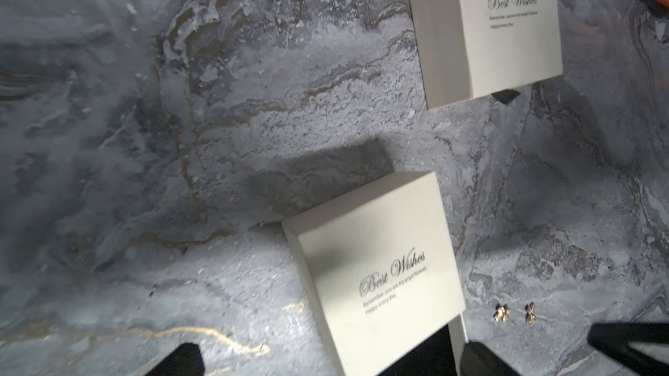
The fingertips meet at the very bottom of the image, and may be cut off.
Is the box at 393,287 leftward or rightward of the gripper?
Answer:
Right
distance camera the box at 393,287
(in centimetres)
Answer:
Roughly 13.8 cm
